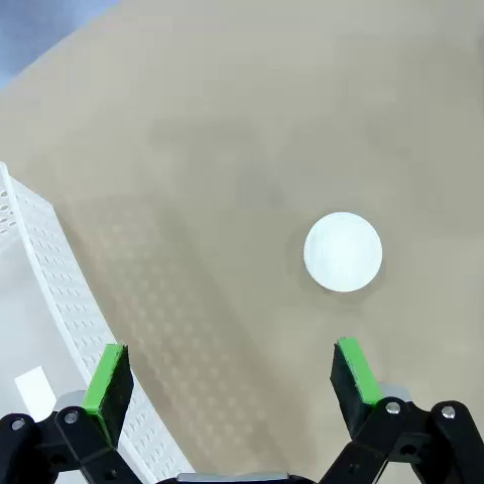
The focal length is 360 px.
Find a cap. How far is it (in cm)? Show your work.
Location: (343, 253)
Edges: (343, 212), (343, 291)
Span in the image = 291 - 212 = 79 px
Actual span: about 5.4 cm
Distance from the camera = focal length * actual span / span in the image = 360 * 5.4 / 79 = 24.6 cm
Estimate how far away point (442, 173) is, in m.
0.24
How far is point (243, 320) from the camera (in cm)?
24.7
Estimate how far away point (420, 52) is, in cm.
25.9
